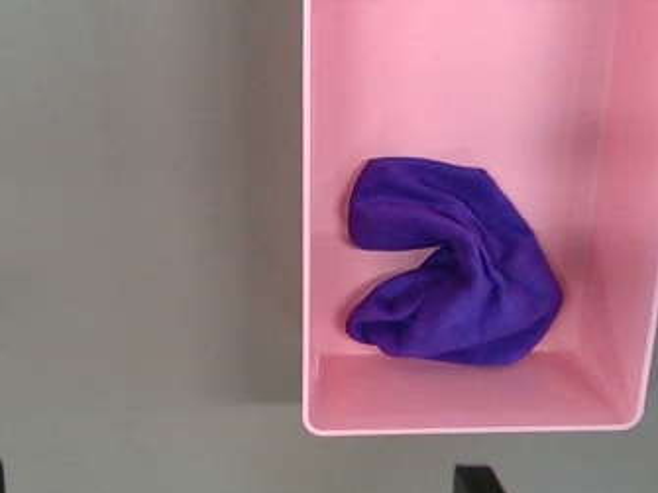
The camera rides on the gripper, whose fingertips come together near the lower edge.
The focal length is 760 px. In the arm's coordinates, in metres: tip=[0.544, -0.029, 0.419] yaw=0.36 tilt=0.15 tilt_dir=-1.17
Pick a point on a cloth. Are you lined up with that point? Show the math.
Cloth: at (482, 301)
Going straight down, the gripper lands at: (262, 135)
Offset right in the image ≈ 0.157 m
Offset up in the image ≈ -0.115 m
Image right, in the arm's axes = (cos(yaw), sin(yaw)) = (cos(0.36), sin(0.36)) = (0.936, 0.352)
Image up, in the arm's axes = (-sin(yaw), cos(yaw)) = (-0.352, 0.936)
Move = offset right × image right + offset up × image up = 0.157 × (0.936, 0.352) + (-0.115) × (-0.352, 0.936) = (0.187, -0.052) m
Target = tip + move = (0.544, -0.029) + (0.187, -0.052) = (0.731, -0.081) m
Length of the move = √(0.187² + (-0.052)²) = 0.194 m
Lined up (within 0.02 m)? 0.194 ≥ 0.02, so no
